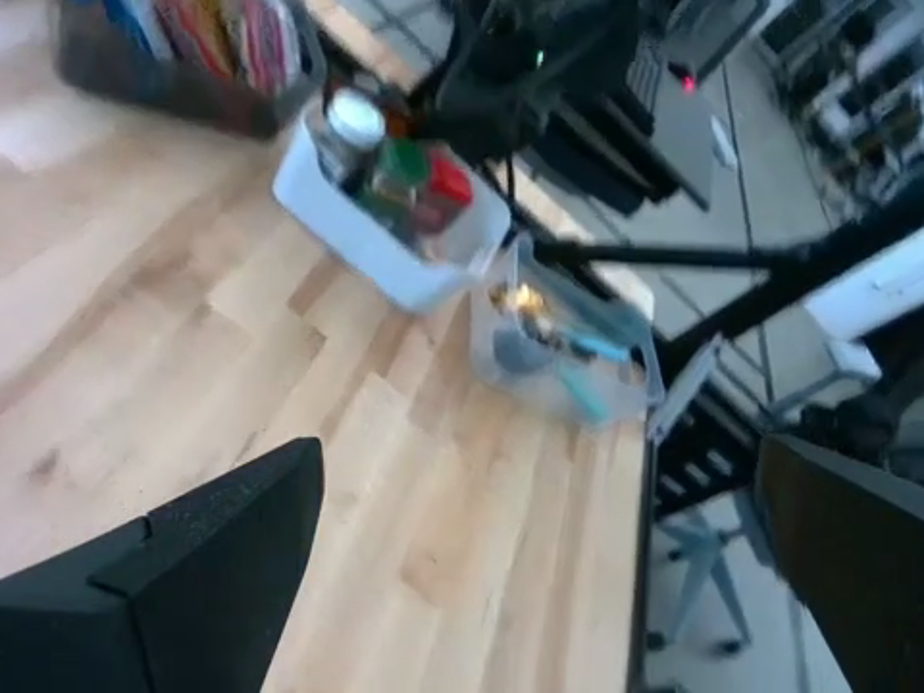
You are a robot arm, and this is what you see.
the green seasoning can L-R distance from jaws (centimetres) ... left 8.4
the green seasoning can approach-axis distance ahead of gripper (centimetres) ... 42.4
